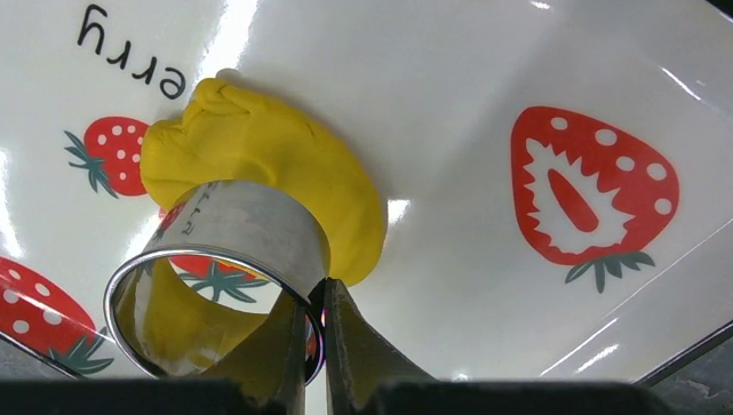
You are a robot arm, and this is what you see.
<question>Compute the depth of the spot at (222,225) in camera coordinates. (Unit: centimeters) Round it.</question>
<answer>About 12 cm</answer>
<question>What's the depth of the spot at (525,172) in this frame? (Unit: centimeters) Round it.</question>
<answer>About 16 cm</answer>
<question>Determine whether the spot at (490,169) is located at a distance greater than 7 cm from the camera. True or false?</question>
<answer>True</answer>
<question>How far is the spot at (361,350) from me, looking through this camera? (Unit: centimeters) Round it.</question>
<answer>About 9 cm</answer>
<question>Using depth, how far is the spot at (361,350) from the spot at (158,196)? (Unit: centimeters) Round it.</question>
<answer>About 12 cm</answer>
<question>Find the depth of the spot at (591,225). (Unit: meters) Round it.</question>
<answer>About 0.17 m</answer>
